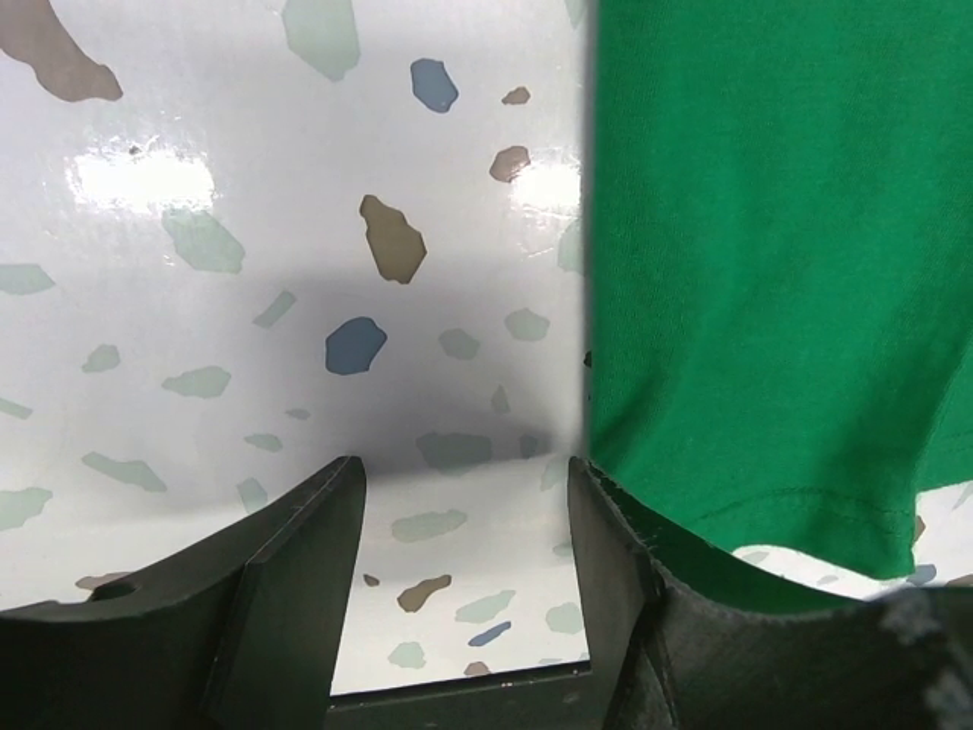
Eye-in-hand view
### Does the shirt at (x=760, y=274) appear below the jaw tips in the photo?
No.

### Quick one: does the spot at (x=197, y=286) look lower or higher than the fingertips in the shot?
The spot at (x=197, y=286) is higher in the shot.

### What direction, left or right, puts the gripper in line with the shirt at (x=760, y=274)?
The answer is right.

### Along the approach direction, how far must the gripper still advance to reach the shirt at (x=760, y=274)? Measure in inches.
1.2 in along the approach axis.

